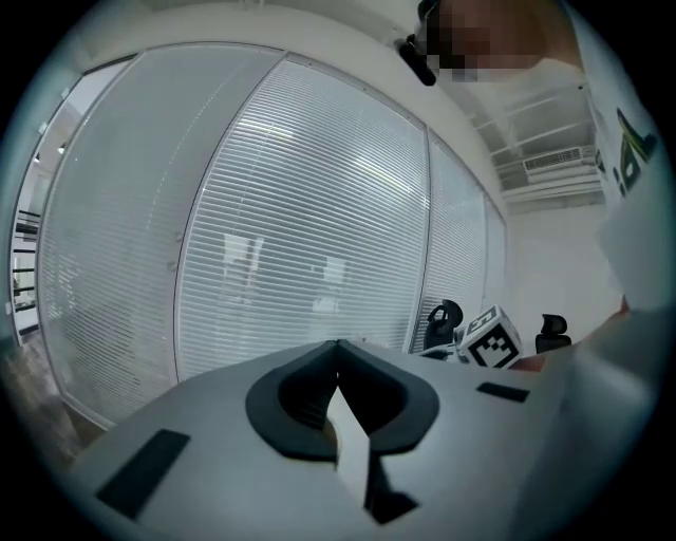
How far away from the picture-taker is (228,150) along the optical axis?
432 millimetres

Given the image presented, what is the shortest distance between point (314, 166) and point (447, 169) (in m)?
1.128

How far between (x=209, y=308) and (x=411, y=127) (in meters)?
1.511

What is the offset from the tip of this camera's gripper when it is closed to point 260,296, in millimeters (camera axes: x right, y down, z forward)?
(-268, 42, 390)

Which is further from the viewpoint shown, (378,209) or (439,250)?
(439,250)

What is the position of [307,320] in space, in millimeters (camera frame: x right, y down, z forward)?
(-111, 196, 569)

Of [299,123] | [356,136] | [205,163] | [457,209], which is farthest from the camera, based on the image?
[457,209]

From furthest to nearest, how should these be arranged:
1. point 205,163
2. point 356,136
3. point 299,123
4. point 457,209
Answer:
point 457,209 > point 356,136 > point 299,123 > point 205,163

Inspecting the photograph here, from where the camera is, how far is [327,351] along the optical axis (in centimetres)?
9.3

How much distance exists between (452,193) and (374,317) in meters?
1.130

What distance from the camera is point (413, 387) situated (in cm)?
5.4

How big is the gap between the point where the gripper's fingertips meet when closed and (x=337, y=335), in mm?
556

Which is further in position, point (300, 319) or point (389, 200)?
point (389, 200)

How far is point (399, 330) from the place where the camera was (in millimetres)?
775

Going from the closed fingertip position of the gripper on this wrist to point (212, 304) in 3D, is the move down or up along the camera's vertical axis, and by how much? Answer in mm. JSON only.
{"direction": "down", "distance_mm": 67}

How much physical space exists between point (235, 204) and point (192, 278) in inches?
10.99

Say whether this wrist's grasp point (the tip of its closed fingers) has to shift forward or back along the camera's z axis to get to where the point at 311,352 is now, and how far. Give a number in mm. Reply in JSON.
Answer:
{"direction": "back", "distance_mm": 21}

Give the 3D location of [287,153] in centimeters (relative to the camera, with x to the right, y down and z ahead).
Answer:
(-19.3, -44.2, 52.4)

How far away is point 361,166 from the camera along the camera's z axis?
66.3cm

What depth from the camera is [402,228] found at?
76.8 cm

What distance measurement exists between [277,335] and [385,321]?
0.489m

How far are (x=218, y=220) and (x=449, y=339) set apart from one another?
1.242 metres

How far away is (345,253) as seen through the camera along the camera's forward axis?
2.078 feet

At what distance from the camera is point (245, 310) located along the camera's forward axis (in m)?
0.479

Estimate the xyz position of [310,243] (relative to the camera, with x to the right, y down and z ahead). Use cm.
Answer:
(-10.1, -8.9, 57.1)

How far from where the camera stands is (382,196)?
0.713 meters
